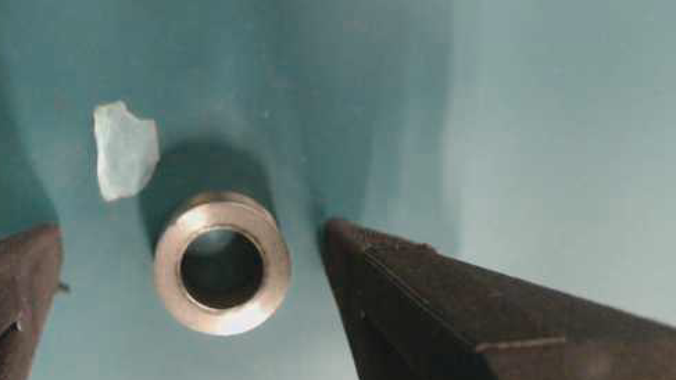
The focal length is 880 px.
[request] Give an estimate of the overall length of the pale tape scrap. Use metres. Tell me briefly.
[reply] close to 0.016m
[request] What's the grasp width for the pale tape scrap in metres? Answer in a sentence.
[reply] I'd estimate 0.010m.
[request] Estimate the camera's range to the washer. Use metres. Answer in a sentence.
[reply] It's 0.151m away.
